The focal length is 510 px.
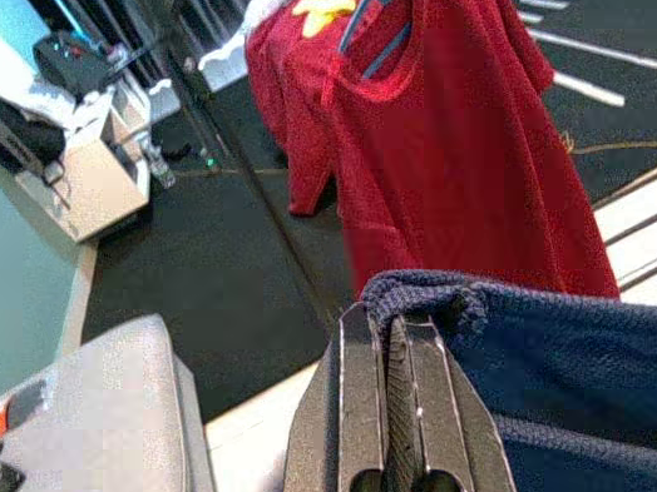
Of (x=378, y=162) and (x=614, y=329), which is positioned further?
(x=378, y=162)

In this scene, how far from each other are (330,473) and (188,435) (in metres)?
0.987

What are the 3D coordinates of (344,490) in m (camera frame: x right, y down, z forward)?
(0.002, 0.030, 0.062)

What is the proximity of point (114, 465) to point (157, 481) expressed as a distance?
9.5cm

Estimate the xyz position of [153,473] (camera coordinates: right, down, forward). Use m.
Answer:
(-0.271, 0.355, 0.796)

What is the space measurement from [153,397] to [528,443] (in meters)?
0.924

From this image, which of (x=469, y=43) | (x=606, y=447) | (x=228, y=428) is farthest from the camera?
(x=228, y=428)

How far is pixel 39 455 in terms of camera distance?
909 millimetres

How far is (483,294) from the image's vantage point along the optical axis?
3.79 inches

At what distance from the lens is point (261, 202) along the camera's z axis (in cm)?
52.7

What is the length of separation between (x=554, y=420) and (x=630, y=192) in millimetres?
1350

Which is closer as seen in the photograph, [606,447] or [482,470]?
[482,470]

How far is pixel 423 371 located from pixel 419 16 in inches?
18.22

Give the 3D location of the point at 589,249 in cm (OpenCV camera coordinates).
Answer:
(34.8, 0.5, 65.7)

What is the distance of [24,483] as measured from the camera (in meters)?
0.872

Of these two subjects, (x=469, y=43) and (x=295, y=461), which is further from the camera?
(x=469, y=43)

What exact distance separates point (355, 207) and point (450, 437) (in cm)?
44.5

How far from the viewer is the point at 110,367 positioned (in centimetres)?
101.7

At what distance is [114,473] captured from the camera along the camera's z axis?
81.9 cm

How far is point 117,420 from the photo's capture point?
2.963ft

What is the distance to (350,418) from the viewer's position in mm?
72

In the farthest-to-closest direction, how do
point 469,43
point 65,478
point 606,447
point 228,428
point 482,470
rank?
point 228,428, point 65,478, point 469,43, point 606,447, point 482,470

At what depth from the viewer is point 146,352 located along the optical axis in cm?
101.7
